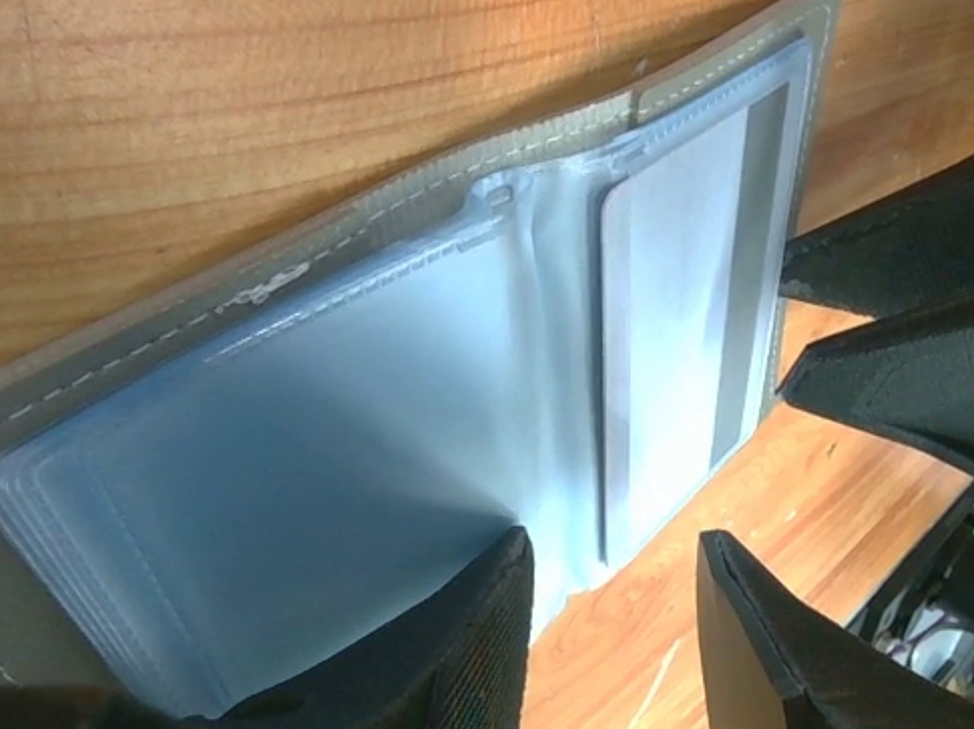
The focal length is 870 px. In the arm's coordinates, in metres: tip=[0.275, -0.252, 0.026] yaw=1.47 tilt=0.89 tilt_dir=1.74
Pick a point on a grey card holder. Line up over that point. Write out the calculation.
Grey card holder: pixel (470, 360)
Where the gripper would land: (550, 498)
Error right in the picture: about -0.015 m
Error up in the picture: about 0.038 m
Picture right, in the arm's axes = (cos(yaw), sin(yaw)) = (cos(1.47), sin(1.47)) = (0.101, 0.995)
Picture up, in the arm's axes = (-sin(yaw), cos(yaw)) = (-0.995, 0.101)
Move = error right * picture right + error up * picture up = -0.015 * (0.101, 0.995) + 0.038 * (-0.995, 0.101) = (-0.039, -0.011) m
Goal = tip + move = (0.275, -0.252) + (-0.039, -0.011) = (0.236, -0.263) m
Length of the move = sqrt((-0.039)^2 + (-0.011)^2) = 0.041 m
Lined up before moving (within 0.02 m)? 0.041 >= 0.02, so no
